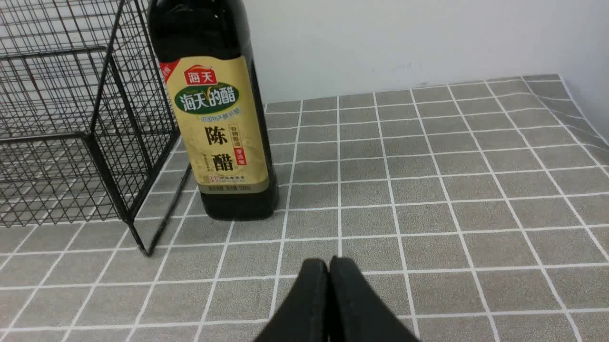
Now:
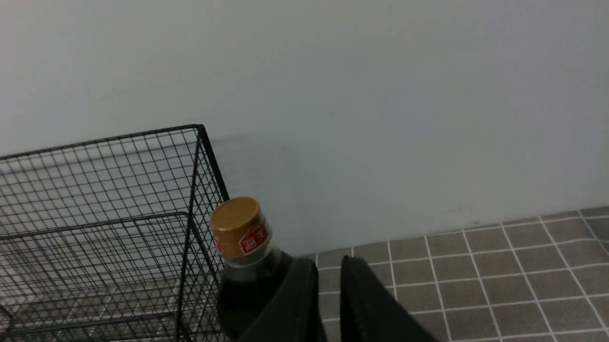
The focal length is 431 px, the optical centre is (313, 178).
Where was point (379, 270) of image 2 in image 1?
[326, 114]
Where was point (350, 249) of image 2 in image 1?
[299, 102]
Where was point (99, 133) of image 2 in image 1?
out of view
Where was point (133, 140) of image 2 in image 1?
out of view
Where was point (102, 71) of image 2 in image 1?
out of view
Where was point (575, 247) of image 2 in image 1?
[513, 99]
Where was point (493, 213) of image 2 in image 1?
[441, 72]
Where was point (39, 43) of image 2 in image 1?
out of view
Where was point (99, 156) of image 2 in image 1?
out of view
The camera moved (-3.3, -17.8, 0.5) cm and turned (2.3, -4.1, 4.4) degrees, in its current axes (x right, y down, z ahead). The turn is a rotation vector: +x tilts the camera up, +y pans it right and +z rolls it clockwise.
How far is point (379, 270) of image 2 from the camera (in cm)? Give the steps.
Match in image 1: (326, 114)
Lens distortion: small
Corrected for the turn = (326, 114) rotated by (-2.3, 4.1, -4.4) degrees = (353, 129)
Shift in y = 129 - 270 = -141 px
Pixels from centre = 129 - 178 = -49 px
Depth = (focal length * move down - pixels from centre * move ahead) / shift = (431 * (-17.8) - (-49) * 0.5) / (-141) = (-7671.8 - (-24.5)) / (-141) = -7647.3 / (-141) = 54.2 cm
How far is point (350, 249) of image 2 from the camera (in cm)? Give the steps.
Match in image 1: (299, 102)
Lens distortion: small
Corrected for the turn = (299, 102) rotated by (-2.3, 4.1, -4.4) degrees = (325, 120)
Shift in y = 120 - 249 = -129 px
Pixels from centre = 120 - 178 = -58 px
Depth = (focal length * move down - pixels from centre * move ahead) / shift = (431 * (-17.8) - (-58) * 0.5) / (-129) = (-7671.8 - (-29)) / (-129) = -7642.8 / (-129) = 59.2 cm
